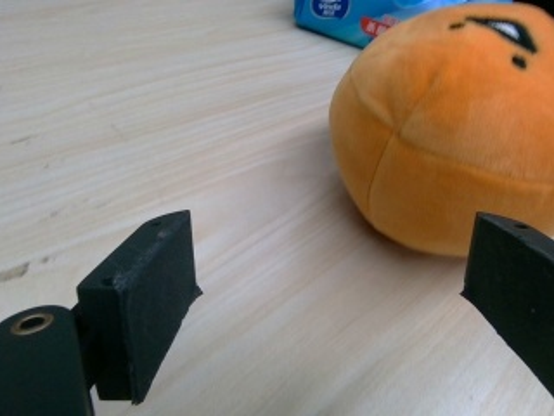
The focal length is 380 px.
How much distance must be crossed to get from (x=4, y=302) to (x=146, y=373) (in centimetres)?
10.7

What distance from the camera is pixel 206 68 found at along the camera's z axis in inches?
11.28

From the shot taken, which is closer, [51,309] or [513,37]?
[51,309]

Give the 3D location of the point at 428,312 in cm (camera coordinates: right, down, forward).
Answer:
(7.0, 4.8, 16.8)

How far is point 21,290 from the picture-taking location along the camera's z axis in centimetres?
15.0

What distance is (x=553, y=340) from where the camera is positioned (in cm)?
6.7

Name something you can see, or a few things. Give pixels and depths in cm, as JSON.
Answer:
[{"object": "plush", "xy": [485, 130], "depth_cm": 12.2}]

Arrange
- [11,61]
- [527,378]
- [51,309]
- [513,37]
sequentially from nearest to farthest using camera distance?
1. [51,309]
2. [513,37]
3. [527,378]
4. [11,61]

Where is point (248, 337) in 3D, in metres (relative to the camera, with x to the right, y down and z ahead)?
(-0.011, 0.051, 0.150)

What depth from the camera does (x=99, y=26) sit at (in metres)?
0.305

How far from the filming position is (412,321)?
0.164 meters

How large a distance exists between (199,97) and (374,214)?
0.511 feet

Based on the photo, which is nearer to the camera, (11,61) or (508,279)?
(508,279)

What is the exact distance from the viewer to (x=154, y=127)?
9.05 inches

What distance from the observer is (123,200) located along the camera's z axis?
0.618ft

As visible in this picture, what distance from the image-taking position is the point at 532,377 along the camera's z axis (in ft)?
0.503

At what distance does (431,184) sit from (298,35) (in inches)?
10.65

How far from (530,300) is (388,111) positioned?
0.276 ft
